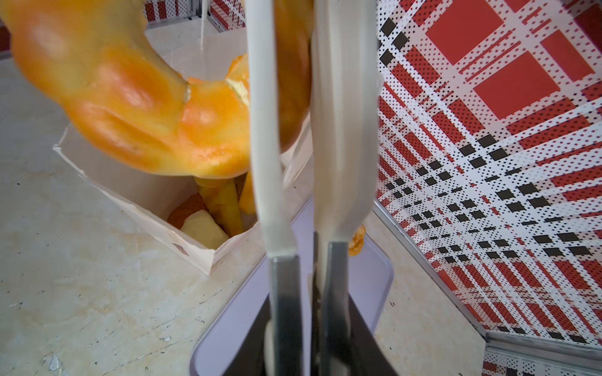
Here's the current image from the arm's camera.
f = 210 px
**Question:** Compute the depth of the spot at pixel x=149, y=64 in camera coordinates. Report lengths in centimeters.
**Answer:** ~7.3 centimeters

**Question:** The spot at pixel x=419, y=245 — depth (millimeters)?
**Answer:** ~607 millimeters

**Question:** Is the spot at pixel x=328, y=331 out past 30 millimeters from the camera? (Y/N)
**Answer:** Y

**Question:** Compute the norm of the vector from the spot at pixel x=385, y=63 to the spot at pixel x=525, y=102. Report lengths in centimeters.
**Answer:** ~22.1 centimeters

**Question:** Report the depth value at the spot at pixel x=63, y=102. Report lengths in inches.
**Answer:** ~2.8 inches

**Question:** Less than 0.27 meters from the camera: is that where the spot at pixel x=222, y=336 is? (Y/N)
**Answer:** N

